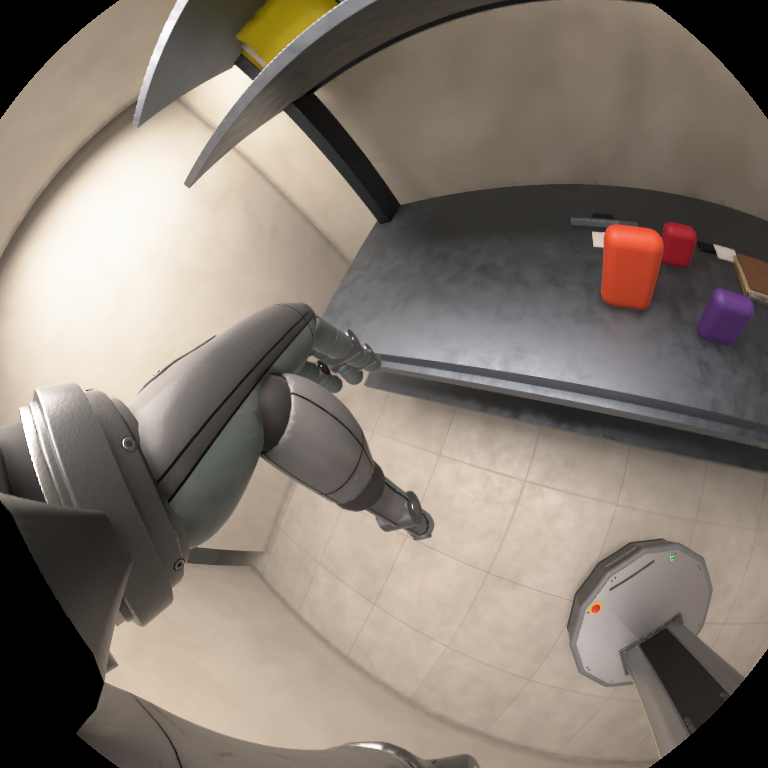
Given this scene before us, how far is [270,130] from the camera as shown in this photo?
0.912m

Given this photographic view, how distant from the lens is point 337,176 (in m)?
1.161

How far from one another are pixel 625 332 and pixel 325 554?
1756 mm

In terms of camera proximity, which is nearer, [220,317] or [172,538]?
[172,538]

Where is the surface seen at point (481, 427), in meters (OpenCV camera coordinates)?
(0.478, 0.213, 1.312)

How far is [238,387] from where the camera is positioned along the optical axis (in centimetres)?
7.2

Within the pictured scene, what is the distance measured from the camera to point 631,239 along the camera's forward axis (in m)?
0.314

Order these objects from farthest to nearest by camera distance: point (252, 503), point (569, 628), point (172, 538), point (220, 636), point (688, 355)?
point (252, 503) → point (220, 636) → point (569, 628) → point (688, 355) → point (172, 538)

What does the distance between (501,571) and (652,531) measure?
2.313 feet

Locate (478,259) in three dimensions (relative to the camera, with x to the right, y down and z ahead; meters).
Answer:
(0.285, -0.376, 0.760)

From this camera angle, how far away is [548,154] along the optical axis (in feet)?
2.174

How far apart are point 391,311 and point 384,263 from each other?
0.868ft

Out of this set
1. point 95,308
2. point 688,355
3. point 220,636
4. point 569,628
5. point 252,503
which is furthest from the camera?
point 252,503

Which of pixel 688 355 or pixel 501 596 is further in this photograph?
pixel 501 596

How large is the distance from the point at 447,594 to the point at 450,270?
4.445 feet

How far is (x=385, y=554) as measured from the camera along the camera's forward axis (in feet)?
4.199

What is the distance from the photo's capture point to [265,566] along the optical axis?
164.2 cm

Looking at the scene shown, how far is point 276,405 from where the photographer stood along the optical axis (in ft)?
0.270

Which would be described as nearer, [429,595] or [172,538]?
[172,538]

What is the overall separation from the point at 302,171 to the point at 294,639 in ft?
8.630

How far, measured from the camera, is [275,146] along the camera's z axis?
101.7 centimetres

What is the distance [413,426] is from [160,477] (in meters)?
1.503

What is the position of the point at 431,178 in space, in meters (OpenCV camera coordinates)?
(0.213, -0.921, 1.014)
